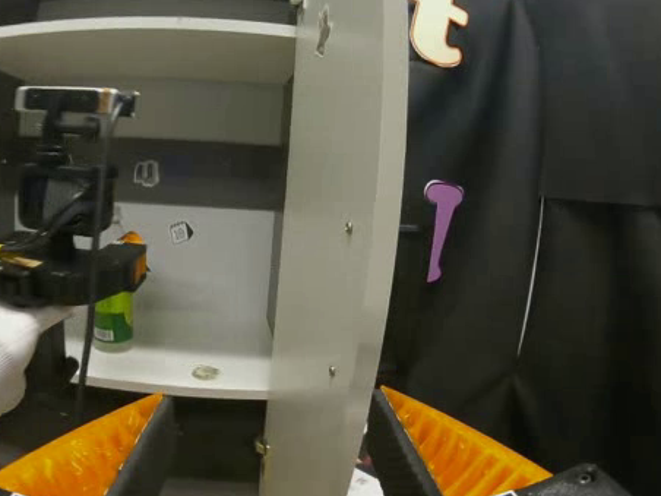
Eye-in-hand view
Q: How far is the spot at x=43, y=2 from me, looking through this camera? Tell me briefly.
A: Seen from the camera, the spot at x=43, y=2 lies at a depth of 54.3 centimeters.
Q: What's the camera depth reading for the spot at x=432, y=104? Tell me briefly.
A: The camera sees the spot at x=432, y=104 at a depth of 101.5 centimeters.
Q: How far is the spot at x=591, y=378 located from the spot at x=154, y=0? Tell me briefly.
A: Going straight from the spot at x=591, y=378 to the spot at x=154, y=0 covers 130.6 centimeters.
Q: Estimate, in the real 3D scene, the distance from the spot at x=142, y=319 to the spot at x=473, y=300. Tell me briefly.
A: Measured point to point, the spot at x=142, y=319 and the spot at x=473, y=300 are 80.2 centimeters apart.
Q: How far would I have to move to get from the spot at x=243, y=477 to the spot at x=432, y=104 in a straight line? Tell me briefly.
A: A string stretched from the spot at x=243, y=477 to the spot at x=432, y=104 would measure 98.3 centimeters.
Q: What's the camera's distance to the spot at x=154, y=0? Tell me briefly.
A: Relative to the camera, the spot at x=154, y=0 sits at a depth of 60.0 centimeters.
